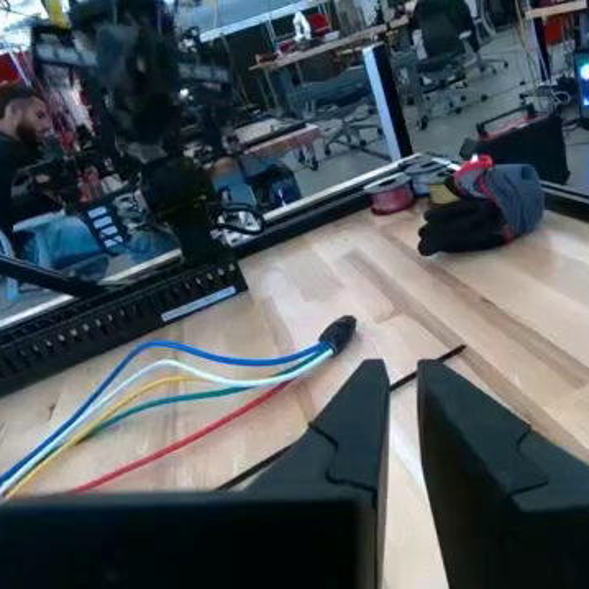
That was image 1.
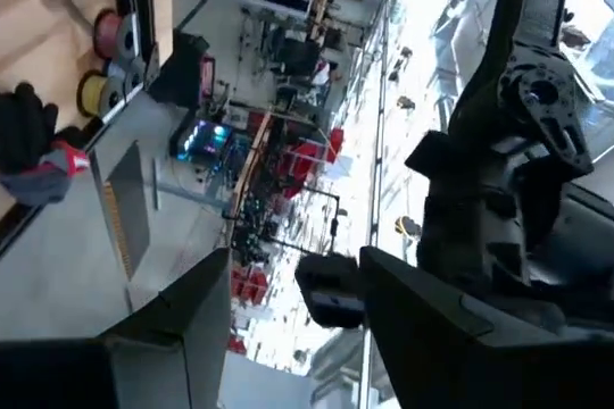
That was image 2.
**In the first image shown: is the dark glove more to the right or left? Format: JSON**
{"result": "right"}

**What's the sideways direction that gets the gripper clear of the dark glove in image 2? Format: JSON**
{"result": "right"}

